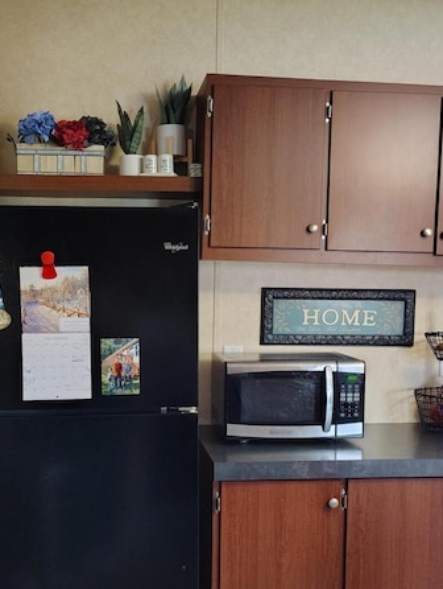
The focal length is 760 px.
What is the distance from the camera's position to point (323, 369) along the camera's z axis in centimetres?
259

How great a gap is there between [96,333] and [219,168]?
80cm

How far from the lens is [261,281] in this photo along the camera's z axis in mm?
2973

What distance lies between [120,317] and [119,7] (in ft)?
4.32

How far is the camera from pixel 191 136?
9.44 feet

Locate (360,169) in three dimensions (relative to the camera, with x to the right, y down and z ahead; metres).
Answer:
(0.49, -0.43, 2.73)

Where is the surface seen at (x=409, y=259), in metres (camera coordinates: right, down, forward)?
(0.67, -0.12, 2.77)

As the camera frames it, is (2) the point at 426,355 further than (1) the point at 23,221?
Yes

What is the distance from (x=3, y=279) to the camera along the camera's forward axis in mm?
2114

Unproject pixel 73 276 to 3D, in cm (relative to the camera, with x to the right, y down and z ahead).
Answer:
(-42, -5, 214)

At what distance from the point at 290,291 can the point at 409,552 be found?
1062 mm

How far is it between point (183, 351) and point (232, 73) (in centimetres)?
125

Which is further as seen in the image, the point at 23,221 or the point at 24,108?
the point at 24,108

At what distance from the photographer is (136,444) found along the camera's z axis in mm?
2176

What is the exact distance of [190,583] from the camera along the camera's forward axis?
7.23 feet

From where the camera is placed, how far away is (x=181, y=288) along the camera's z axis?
2.22m

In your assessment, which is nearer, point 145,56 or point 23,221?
point 23,221

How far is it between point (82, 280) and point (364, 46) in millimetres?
1571

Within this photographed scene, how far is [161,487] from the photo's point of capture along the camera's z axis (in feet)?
7.19

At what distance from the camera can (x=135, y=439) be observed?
2.18 m

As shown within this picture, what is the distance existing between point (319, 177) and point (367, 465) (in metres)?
1.00
